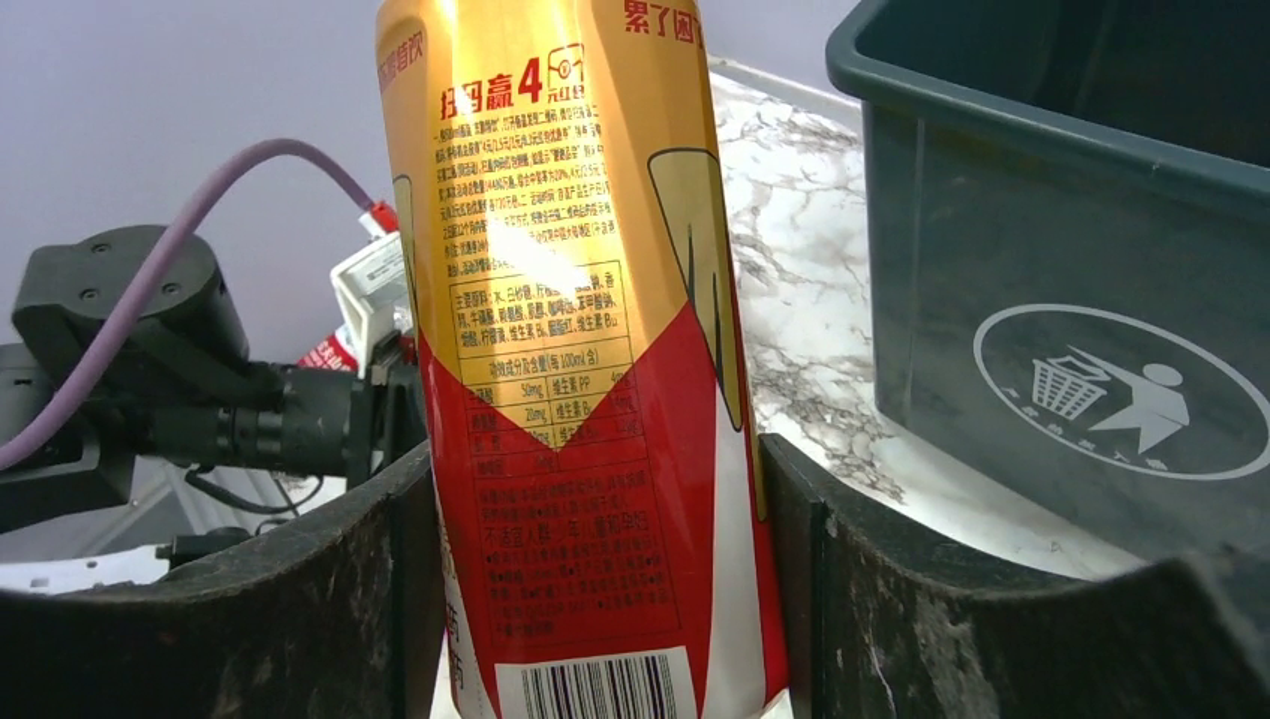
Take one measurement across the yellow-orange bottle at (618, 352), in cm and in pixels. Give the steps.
True span: about 5.3 cm
Opposite edges: (424, 376), (740, 338)
Apparent span = sqrt((740 - 424)^2 + (376 - 338)^2) = 318 px
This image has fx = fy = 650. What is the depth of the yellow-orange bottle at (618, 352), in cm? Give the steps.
Depth = focal length * true span / apparent span = 650 * 5.3 / 318 = 10.8 cm
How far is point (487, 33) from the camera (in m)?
0.10
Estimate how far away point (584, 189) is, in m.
0.10
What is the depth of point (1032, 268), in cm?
28.4
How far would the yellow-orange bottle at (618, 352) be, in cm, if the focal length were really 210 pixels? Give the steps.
Depth = focal length * true span / apparent span = 210 * 5.3 / 318 = 3.5 cm
